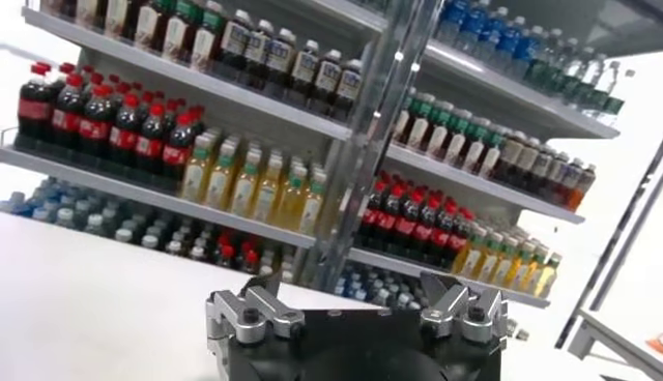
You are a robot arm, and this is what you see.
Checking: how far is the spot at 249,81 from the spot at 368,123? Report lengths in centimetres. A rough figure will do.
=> I'd say 37 cm.
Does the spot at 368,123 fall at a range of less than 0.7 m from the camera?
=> No
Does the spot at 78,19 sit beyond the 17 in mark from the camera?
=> Yes
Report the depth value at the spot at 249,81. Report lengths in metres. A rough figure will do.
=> Maybe 1.00 m.
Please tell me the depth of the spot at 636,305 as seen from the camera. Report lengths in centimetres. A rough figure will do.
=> 241 cm.
